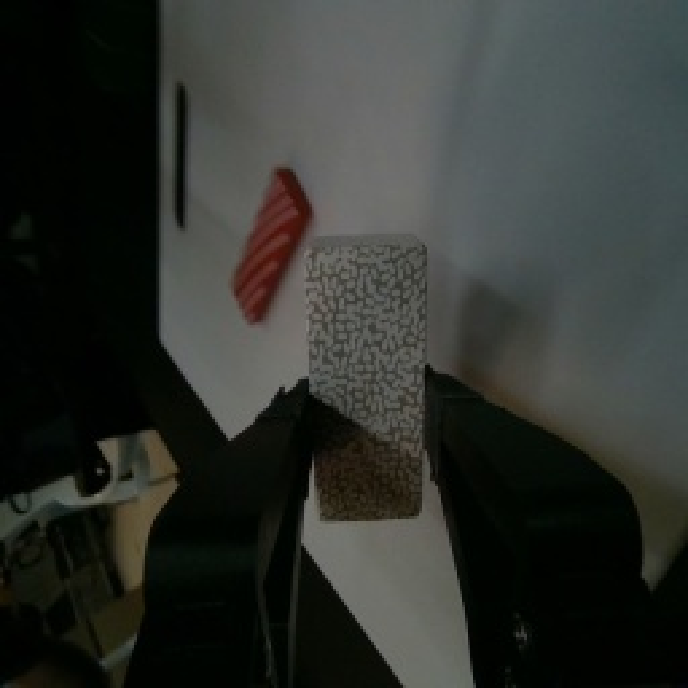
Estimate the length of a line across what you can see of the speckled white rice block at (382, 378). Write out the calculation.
Real size ≈ 3.4 cm
Edge pixels: (310, 378), (423, 378)
Size in pixels = 423 - 310 = 113 px
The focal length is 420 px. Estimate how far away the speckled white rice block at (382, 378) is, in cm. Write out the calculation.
Depth = focal length × real size / size in pixels = 420 × 3.4 / 113 = 12.6 cm
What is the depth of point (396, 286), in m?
0.120
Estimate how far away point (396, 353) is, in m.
0.124
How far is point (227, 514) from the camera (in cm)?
7.7
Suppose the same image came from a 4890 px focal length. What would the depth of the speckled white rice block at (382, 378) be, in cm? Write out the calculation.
Depth = focal length × real size / size in pixels = 4890 × 3.4 / 113 = 147.1 cm
